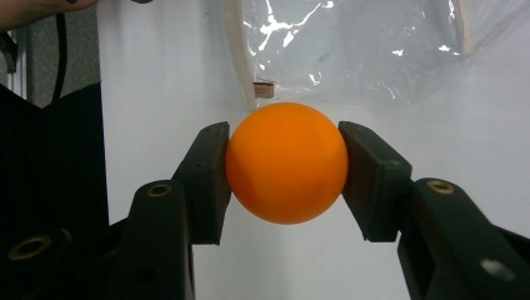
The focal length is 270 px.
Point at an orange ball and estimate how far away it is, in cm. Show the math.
Pixel: (285, 153)
Edge pixels: (226, 163), (346, 163)
Apparent span = 346 − 226 = 120 px
Real span ≈ 4.2 cm
Depth = focal length × real span ÷ apparent span = 270 × 4.2 ÷ 120 = 9.4 cm
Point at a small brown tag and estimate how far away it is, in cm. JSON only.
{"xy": [264, 89], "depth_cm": 23.5}
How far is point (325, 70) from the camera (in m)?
0.281
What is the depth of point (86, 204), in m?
0.385
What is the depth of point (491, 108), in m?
0.260
